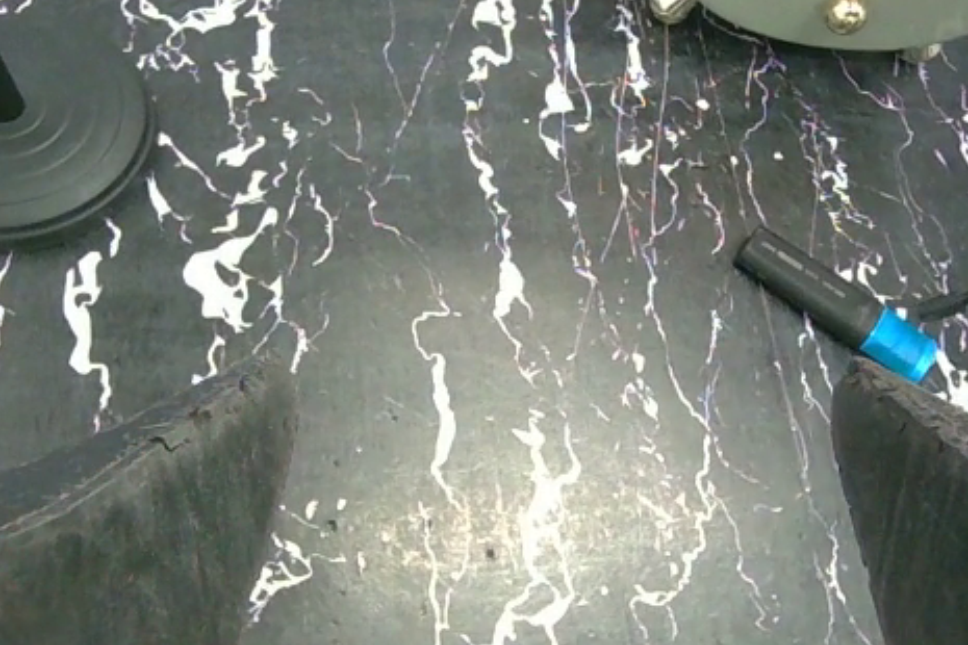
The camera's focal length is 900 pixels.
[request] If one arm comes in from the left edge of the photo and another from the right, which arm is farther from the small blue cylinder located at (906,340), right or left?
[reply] Left.
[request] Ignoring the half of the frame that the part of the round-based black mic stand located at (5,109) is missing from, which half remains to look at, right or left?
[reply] Left.
